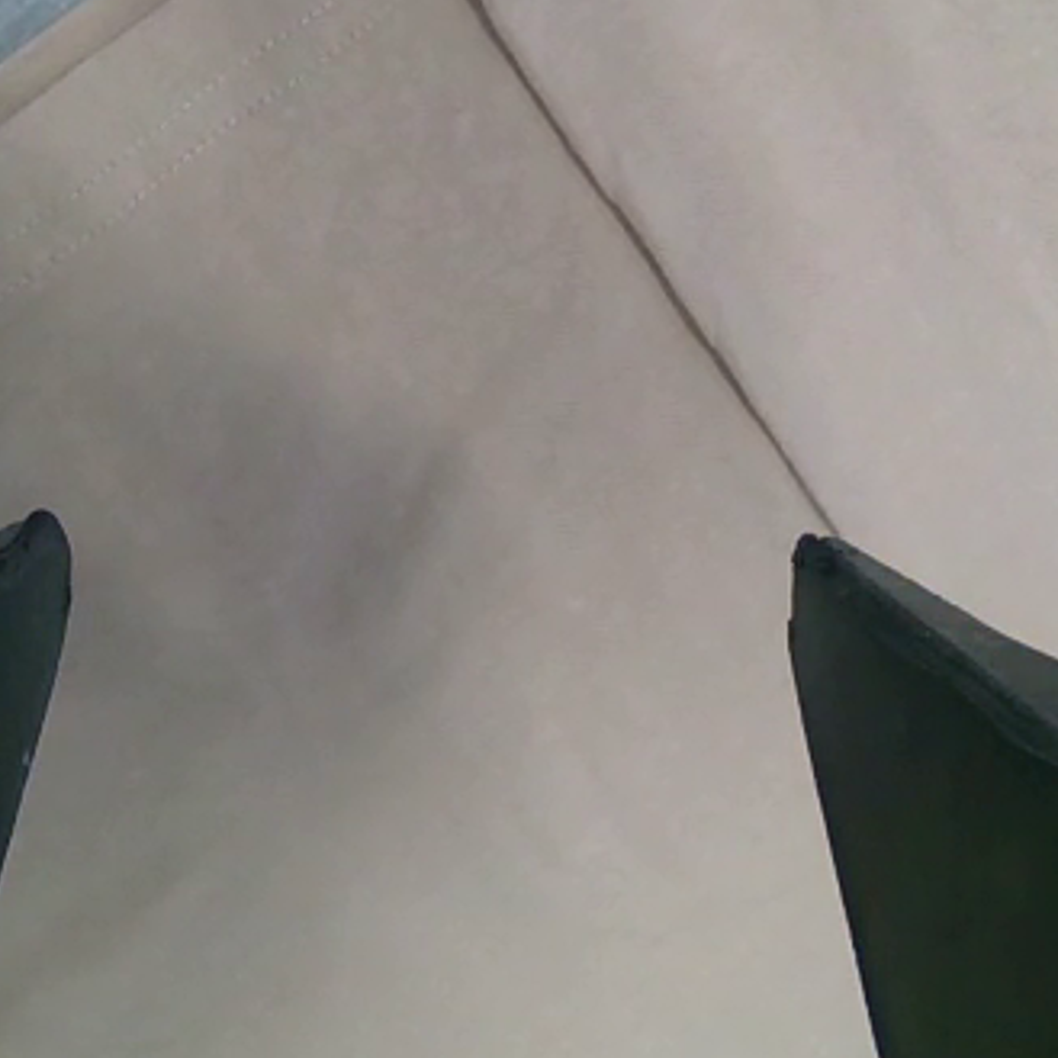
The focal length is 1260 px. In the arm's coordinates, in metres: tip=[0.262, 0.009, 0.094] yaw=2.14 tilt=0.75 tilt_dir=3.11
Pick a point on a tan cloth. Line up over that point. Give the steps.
Tan cloth: at (432, 455)
Where the gripper would land: (222, 384)
Offset right in the image ≈ 0.041 m
Offset up in the image ≈ -0.018 m
Image right, in the arm's axes = (cos(yaw), sin(yaw)) = (cos(2.14), sin(2.14)) = (-0.539, 0.842)
Image up, in the arm's axes = (-sin(yaw), cos(yaw)) = (-0.842, -0.539)
Move = offset right × image right + offset up × image up = 0.041 × (-0.539, 0.842) + (-0.018) × (-0.842, -0.539) = (-0.007, 0.044) m
New position = tip + move = (0.262, 0.009) + (-0.007, 0.044) = (0.255, 0.053) m
Length of the move = √((-0.007)² + 0.044²) = 0.045 m
Lined up already (within 0.02 m)? 0.045 ≥ 0.02, so no
